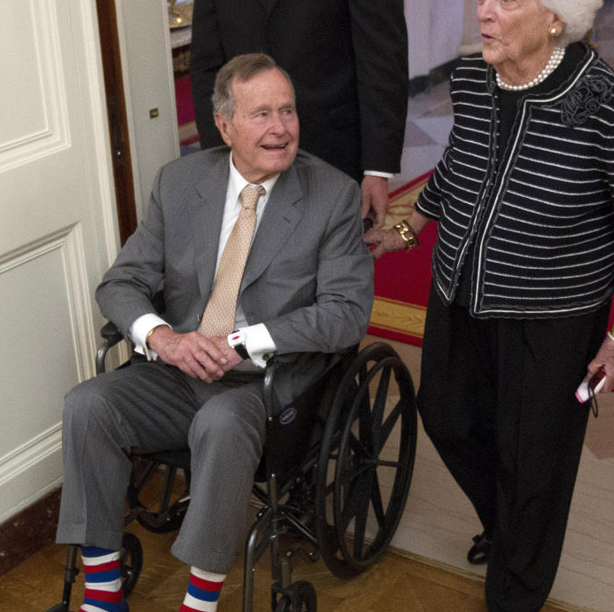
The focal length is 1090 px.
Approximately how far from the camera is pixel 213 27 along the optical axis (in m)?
2.82

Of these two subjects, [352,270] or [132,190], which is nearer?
[352,270]

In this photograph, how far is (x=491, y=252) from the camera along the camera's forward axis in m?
2.12

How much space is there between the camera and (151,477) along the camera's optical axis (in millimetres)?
3103

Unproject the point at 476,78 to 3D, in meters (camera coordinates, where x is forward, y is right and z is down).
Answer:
(2.15, 0.34, -0.45)

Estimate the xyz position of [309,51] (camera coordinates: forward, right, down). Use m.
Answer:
(2.72, 0.01, -0.63)

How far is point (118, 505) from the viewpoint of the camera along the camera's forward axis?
2298 millimetres

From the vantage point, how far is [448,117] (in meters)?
6.19

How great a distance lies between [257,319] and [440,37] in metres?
4.90

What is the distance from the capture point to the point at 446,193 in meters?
2.28

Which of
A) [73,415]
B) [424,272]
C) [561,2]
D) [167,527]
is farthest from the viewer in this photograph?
[424,272]

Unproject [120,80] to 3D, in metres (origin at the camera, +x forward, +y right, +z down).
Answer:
(2.77, -0.47, -0.57)

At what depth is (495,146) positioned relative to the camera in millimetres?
2085

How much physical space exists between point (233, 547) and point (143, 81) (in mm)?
1281

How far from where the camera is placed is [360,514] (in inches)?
102

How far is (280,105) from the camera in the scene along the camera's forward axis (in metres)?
2.30

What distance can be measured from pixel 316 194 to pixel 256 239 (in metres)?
0.17

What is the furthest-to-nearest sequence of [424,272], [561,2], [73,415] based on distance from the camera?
[424,272]
[73,415]
[561,2]

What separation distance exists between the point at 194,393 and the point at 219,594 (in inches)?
17.3

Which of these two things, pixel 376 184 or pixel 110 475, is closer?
pixel 110 475

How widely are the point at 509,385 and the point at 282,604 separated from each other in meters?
0.66

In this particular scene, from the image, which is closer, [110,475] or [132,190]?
[110,475]

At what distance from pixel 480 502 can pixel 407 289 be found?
172 centimetres
